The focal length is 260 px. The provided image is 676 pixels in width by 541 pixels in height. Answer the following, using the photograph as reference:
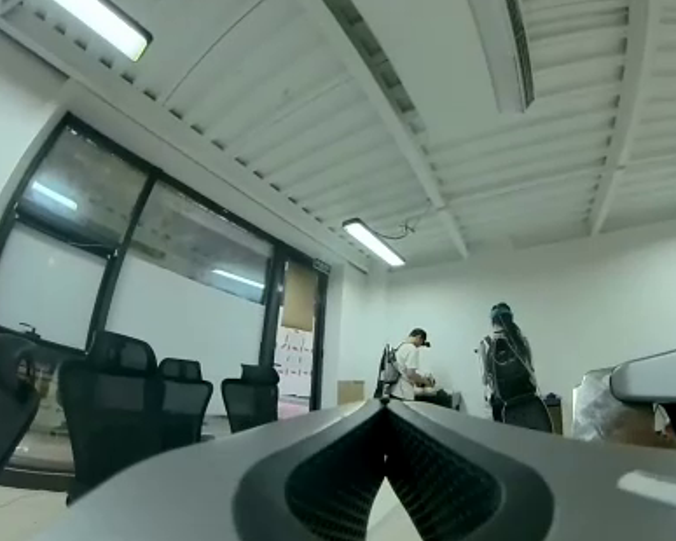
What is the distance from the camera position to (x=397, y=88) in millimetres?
1587

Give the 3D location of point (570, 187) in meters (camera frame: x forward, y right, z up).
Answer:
(2.058, 2.408, 0.902)

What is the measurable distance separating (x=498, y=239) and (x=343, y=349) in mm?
2645

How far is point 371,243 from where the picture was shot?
278.3cm

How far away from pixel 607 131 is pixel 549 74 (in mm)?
864

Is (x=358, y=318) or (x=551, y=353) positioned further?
(x=358, y=318)

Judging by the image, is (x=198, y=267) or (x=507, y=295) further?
(x=507, y=295)

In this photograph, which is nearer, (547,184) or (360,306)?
(547,184)

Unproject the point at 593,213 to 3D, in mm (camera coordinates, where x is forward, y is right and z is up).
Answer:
(2245, 3021, 707)

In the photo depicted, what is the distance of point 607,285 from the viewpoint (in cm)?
221.3

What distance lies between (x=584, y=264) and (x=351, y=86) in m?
3.345

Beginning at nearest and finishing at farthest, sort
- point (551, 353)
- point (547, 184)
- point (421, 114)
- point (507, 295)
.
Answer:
1. point (421, 114)
2. point (547, 184)
3. point (551, 353)
4. point (507, 295)

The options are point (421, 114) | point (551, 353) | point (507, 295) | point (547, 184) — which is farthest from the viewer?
point (507, 295)

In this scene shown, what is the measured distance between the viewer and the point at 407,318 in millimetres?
3699

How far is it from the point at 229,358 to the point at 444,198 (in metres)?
2.744

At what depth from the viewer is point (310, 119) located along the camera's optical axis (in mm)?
1922

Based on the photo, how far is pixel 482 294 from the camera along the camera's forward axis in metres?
3.160

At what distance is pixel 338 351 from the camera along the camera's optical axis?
132.20 inches

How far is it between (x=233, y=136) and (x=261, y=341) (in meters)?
2.031

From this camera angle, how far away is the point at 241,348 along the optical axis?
2.604 m

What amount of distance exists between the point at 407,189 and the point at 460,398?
2.638 meters

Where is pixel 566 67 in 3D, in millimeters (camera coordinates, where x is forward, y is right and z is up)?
(1064, 1434, 1370)

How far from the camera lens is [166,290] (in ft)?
6.988
